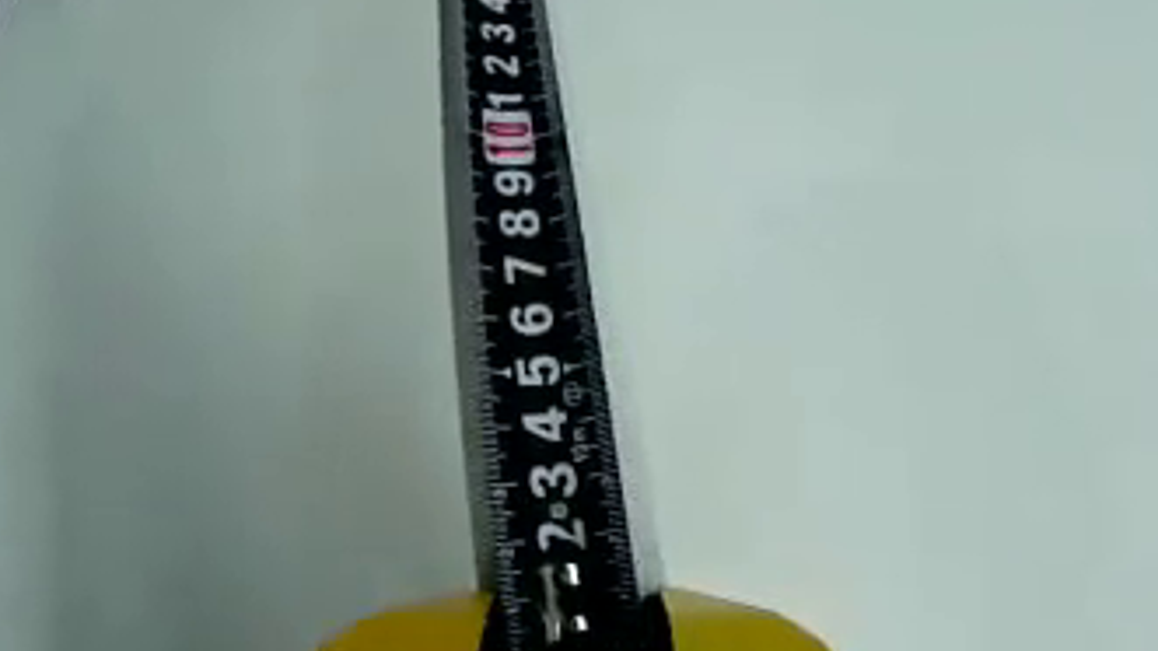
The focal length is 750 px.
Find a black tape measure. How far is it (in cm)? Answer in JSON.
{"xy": [537, 400], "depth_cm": 13.0}
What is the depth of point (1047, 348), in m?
0.144
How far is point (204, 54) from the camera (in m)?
0.180
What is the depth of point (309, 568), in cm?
13.0
